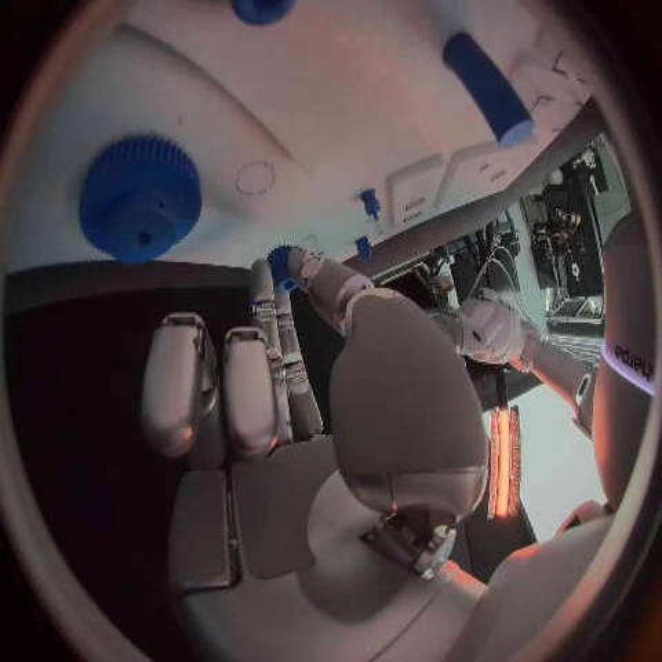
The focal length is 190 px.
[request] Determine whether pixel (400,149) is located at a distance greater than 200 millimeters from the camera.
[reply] No
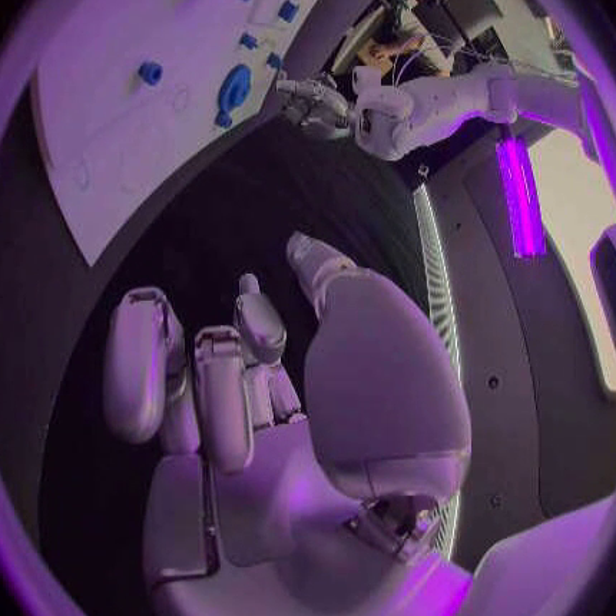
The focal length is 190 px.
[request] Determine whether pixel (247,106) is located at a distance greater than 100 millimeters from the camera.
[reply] Yes
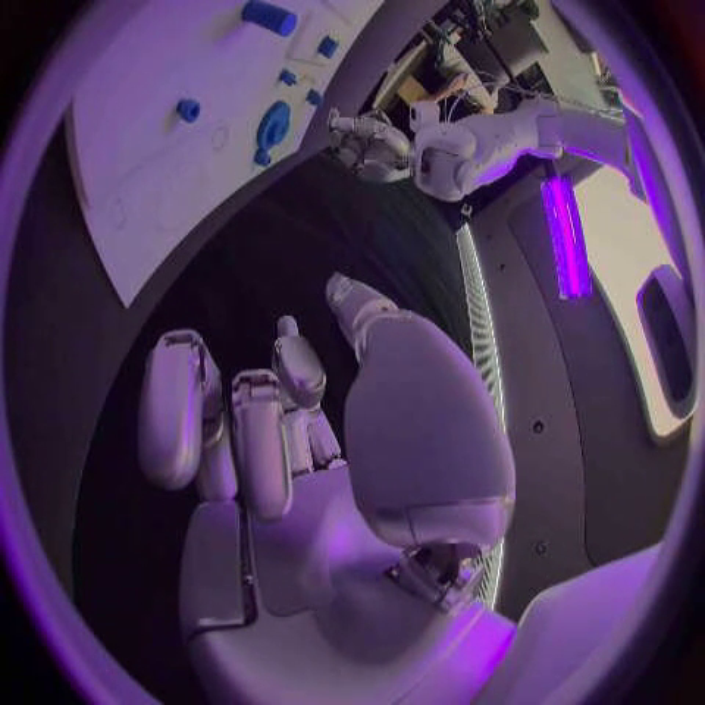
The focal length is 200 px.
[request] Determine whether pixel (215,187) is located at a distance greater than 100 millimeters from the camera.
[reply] Yes
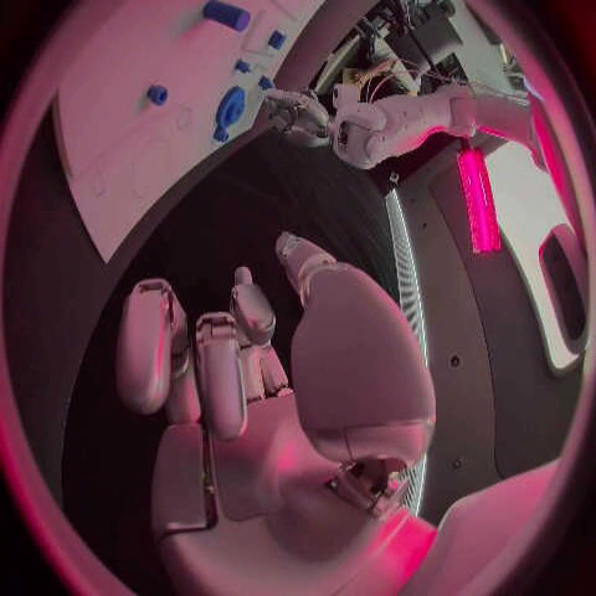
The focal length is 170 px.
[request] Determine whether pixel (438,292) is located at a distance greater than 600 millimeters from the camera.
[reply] Yes
